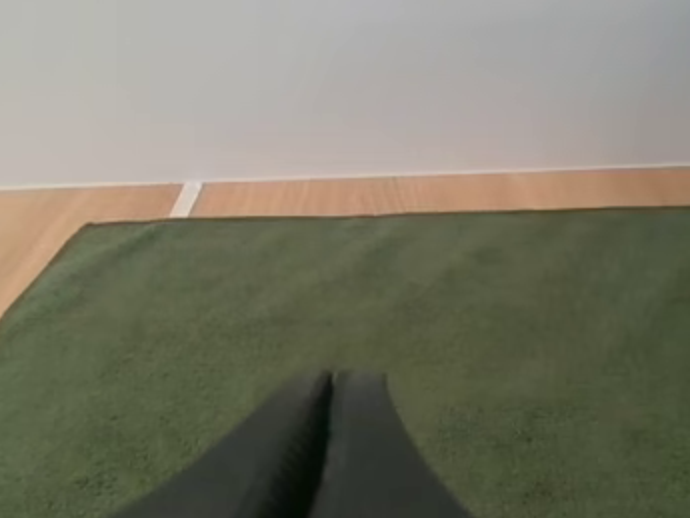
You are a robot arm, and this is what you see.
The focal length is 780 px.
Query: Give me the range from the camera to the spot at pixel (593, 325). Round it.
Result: 0.35 metres
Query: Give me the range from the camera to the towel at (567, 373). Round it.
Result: 0.32 metres
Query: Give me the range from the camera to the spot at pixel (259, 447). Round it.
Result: 0.09 metres
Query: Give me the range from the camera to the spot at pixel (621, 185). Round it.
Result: 0.46 metres
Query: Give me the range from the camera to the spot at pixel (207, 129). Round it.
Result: 0.49 metres
